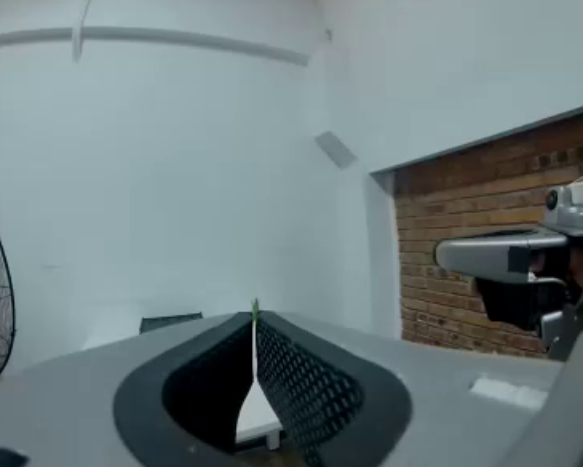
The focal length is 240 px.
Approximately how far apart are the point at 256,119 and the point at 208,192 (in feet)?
1.598

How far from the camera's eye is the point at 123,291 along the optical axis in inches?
35.52

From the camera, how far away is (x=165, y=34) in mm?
906

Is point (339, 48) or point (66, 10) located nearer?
point (66, 10)

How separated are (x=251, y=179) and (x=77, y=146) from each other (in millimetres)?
857

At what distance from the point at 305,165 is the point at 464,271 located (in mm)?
1214

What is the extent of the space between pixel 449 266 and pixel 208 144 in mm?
1121

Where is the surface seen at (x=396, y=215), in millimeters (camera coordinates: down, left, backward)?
(-96, -636, -1423)

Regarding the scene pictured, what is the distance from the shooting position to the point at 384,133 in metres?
1.219

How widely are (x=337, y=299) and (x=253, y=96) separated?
1251 mm

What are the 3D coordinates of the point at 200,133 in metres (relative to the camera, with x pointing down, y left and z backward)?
(-0.481, 0.441, -1.048)

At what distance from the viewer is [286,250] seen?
1.263 meters

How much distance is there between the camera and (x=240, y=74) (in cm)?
114.2

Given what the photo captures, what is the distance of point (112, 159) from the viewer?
2.832 feet

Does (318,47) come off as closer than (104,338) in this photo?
No

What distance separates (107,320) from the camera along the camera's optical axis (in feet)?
2.850

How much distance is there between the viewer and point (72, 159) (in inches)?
30.53

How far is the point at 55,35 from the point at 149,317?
5.097ft

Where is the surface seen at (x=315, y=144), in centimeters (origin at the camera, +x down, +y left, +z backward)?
(-51.9, -15.1, -136.3)

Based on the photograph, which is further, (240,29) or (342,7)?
(342,7)

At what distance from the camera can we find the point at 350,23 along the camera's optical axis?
1.230 meters
